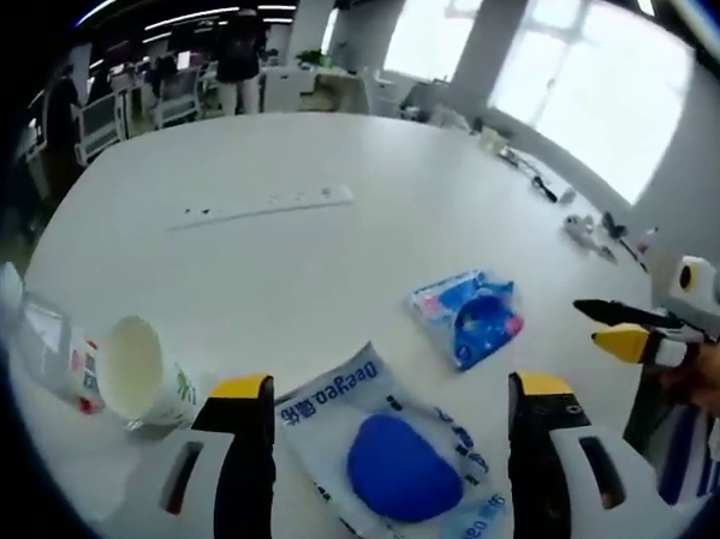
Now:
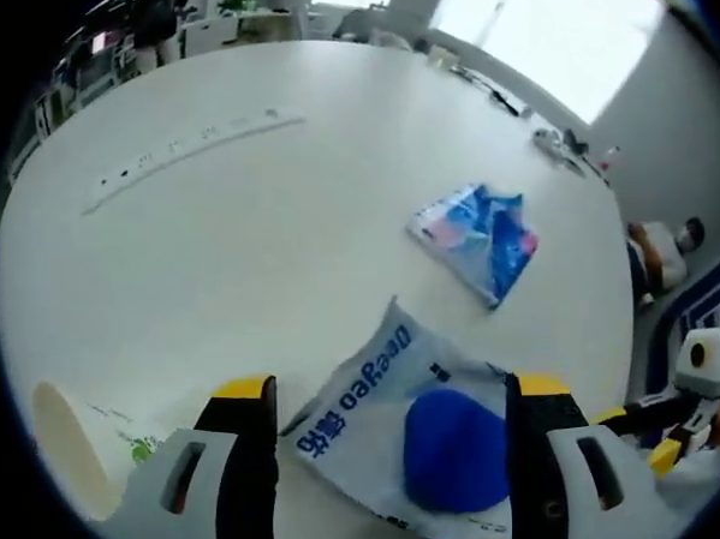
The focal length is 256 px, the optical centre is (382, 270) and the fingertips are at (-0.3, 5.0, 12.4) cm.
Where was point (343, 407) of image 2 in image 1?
[317, 400]
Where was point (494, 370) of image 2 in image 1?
[441, 414]
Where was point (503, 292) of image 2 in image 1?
[472, 361]
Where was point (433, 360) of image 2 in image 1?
[390, 393]
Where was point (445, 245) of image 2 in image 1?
[429, 318]
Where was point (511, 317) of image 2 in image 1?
[473, 384]
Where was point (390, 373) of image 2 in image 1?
[355, 390]
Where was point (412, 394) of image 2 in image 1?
[369, 411]
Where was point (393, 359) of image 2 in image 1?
[360, 381]
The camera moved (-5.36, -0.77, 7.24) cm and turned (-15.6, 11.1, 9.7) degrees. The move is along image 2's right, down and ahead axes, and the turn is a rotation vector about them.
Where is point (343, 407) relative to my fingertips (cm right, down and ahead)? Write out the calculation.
Same point in image 1: (317, 400)
Lens distortion: too large to triangulate
Depth by eye: about 11.8 cm
Right of the camera: about -2.0 cm
Down from the camera: about 7.1 cm
From the fingertips = (right, down, depth) - fingertips = (-2.0, 7.1, 11.8) - (-0.3, 5.0, 12.4) = (-1.7, 2.1, -0.6) cm
Is that point where the fingertips would close? no
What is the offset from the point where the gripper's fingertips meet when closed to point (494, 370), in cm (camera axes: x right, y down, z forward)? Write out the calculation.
Same point in image 1: (441, 414)
Lens distortion: large, but it mostly cancels out here
Corrected for the turn = (441, 414) rotated by (15.6, -11.1, -9.7) degrees = (402, 324)
Parallax in x = 402 - 494 = -92 px
Pixels from centre = 402 - 382 = 20 px
Depth = (focal length * move right - pixels from centre * move ahead) / parallax = (256 * (-5.36) - 20 * 7.24) / (-92) = (-1372.16 - 144.8) / (-92) = -1516.96 / (-92) = 16.5 cm
Right of the camera: about 8.3 cm
Down from the camera: about 7.4 cm
From the fingertips = (right, down, depth) - fingertips = (8.3, 7.4, 16.5) - (-0.3, 5.0, 12.4) = (8.6, 2.4, 4.1) cm
Is that point where the fingertips would close? no
